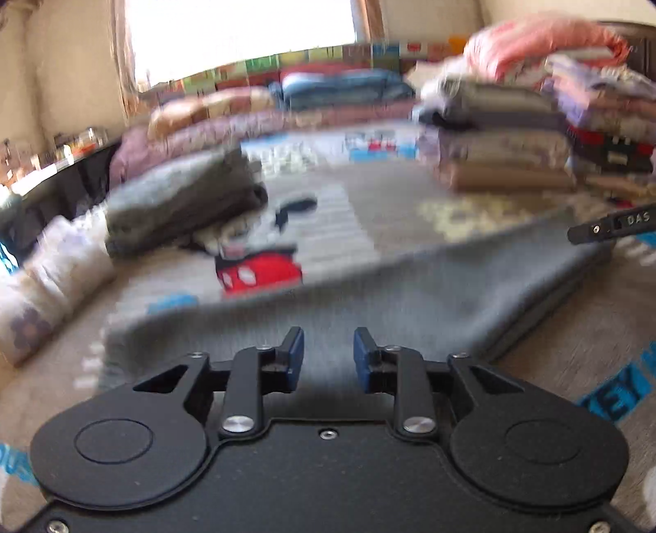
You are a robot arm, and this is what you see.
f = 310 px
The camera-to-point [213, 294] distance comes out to 10.9in.
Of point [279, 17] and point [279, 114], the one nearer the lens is point [279, 114].
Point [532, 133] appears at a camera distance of 14.5in.
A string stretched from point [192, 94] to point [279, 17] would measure 25.5in.
